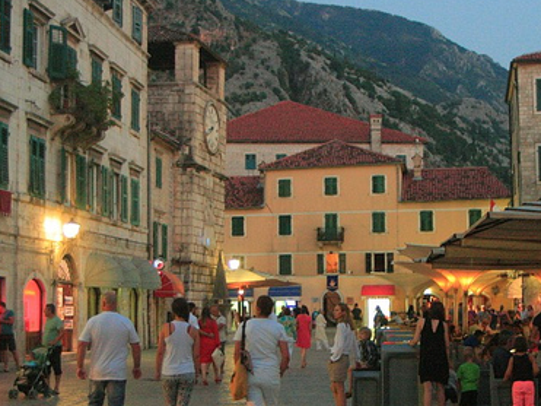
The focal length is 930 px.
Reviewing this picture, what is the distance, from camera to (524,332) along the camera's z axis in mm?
15003

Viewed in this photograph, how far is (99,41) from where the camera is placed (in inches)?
1270

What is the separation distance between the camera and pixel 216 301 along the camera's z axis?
38.4 metres

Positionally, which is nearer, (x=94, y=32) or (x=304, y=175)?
(x=94, y=32)

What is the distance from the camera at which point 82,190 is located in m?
29.9

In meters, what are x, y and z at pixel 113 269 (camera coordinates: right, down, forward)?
(-5.12, 2.19, 30.76)

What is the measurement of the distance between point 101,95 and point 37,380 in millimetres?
13001

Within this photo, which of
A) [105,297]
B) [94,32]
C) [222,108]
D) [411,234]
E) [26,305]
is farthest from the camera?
[411,234]

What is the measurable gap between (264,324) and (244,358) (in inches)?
17.1

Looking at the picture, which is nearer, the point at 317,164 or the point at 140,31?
the point at 140,31

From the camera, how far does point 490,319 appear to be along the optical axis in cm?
2849

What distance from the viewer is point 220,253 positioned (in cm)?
4090

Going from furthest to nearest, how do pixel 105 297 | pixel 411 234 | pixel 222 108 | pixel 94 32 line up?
pixel 411 234
pixel 222 108
pixel 94 32
pixel 105 297

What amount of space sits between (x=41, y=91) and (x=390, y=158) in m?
40.8

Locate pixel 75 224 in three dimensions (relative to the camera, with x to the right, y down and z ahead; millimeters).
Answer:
(-5437, 608, 26455)

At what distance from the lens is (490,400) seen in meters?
13.6

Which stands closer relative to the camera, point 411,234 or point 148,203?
point 148,203

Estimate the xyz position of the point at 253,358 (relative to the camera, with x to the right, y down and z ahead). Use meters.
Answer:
(-0.18, 1.62, 9.64)

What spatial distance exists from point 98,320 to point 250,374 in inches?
84.1

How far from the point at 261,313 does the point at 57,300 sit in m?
18.8

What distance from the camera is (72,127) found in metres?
28.2

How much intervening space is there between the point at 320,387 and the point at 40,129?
40.9 feet

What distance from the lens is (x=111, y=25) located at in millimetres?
33386
